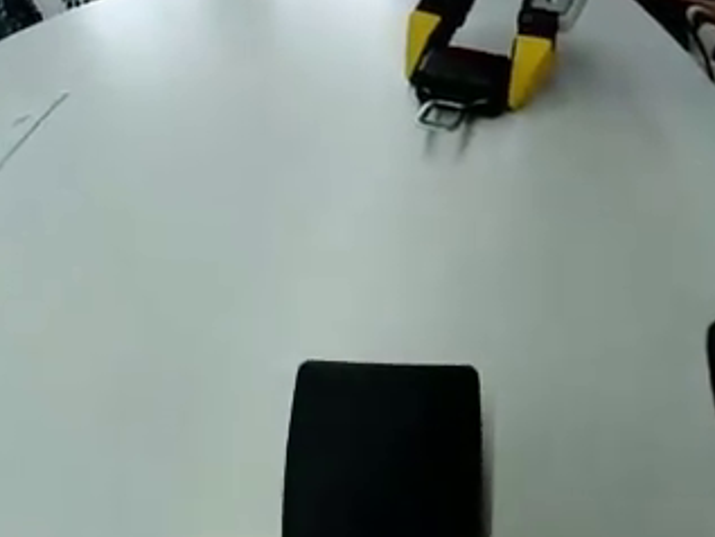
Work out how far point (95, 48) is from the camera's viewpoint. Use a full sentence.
Relative to the camera, point (95, 48) sits at a depth of 15.1 in.
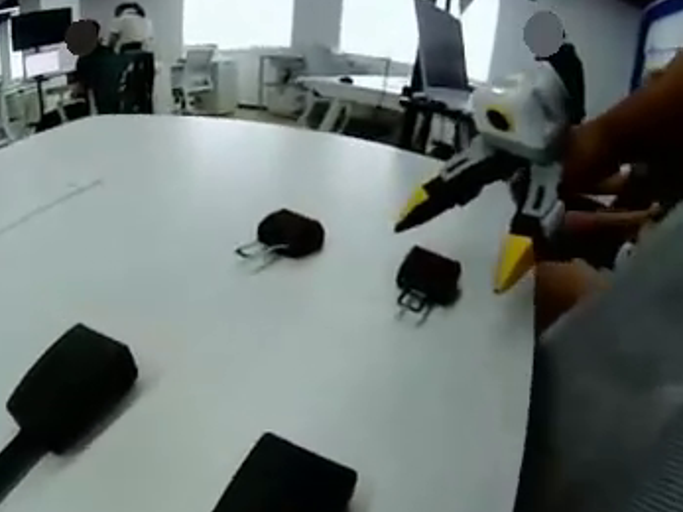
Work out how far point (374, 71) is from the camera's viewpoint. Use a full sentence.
Relative to the camera, point (374, 71) sits at a depth of 171.1 in.
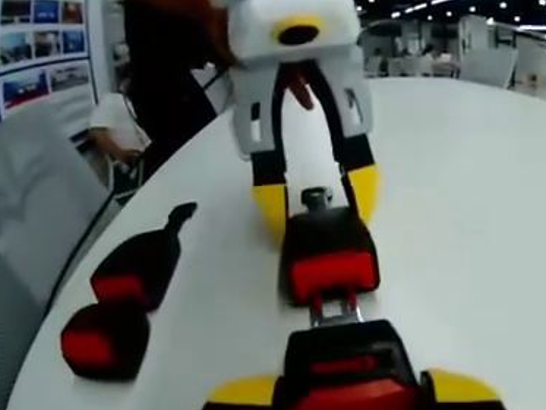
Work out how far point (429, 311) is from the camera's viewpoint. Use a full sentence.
Relative to the camera, point (429, 311) sits at a depth of 5.5 in.
